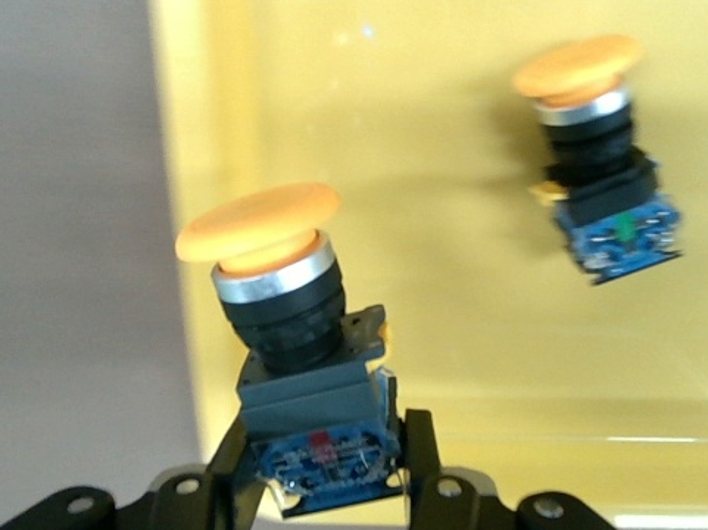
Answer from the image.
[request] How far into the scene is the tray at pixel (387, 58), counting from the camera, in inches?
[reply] About 7.8 inches from the camera.
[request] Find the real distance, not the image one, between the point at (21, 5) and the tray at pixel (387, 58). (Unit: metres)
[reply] About 0.128 metres, straight-line.
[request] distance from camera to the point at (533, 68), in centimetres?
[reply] It's roughly 18.9 centimetres from the lens.
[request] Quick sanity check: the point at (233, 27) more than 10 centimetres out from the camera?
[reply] yes
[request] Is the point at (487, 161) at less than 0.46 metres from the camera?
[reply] yes
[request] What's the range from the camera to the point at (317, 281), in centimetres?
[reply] 12.4 centimetres from the camera.
